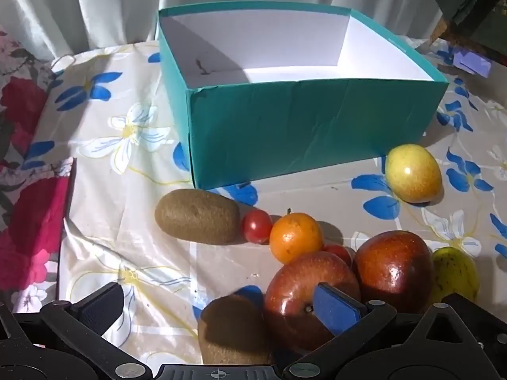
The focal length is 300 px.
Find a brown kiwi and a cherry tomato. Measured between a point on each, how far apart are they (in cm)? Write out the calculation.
Brown kiwi: at (193, 215), depth ≈ 21.7 cm
Cherry tomato: at (256, 224), depth ≈ 22.6 cm
Gap across the image ≈ 4.9 cm
Depth gap = 22.6 - 21.7 = 0.9 cm
Total distance = sqrt(gap across the image^2 + depth gap^2) = sqrt(4.9^2 + 0.9^2) = 5.0 cm
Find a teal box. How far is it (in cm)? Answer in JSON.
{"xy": [274, 89], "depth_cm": 19.2}
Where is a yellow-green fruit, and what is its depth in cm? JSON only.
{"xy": [413, 172], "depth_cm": 23.2}
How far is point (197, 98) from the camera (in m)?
0.188
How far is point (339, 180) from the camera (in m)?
0.281
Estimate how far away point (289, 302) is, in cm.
16.9
